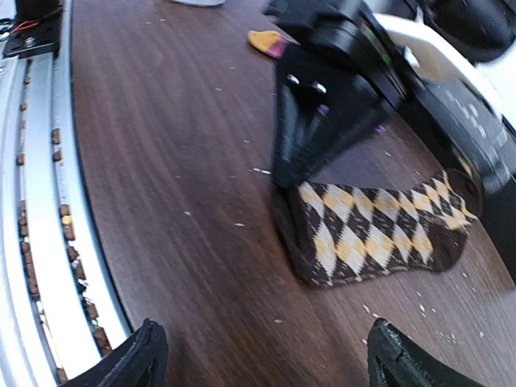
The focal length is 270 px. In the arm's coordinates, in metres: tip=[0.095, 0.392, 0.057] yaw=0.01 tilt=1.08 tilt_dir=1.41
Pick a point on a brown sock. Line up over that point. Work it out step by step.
Brown sock: at (347, 234)
Spot straight below the gripper: (237, 347)
Offset right in the image: about 0.076 m
Offset up in the image: about 0.077 m
Image right, in the arm's axes = (cos(yaw), sin(yaw)) = (cos(0.01), sin(0.01)) = (1.000, 0.010)
Image up, in the arm's axes = (-sin(yaw), cos(yaw)) = (-0.010, 1.000)
Move = offset right * image right + offset up * image up = 0.076 * (1.000, 0.010) + 0.077 * (-0.010, 1.000) = (0.075, 0.078) m
New position = tip + move = (0.095, 0.392) + (0.075, 0.078) = (0.170, 0.470) m
Length of the move = sqrt(0.075^2 + 0.078^2) = 0.108 m
Lined up to begin with (within 0.02 m)? 0.108 >= 0.02, so no
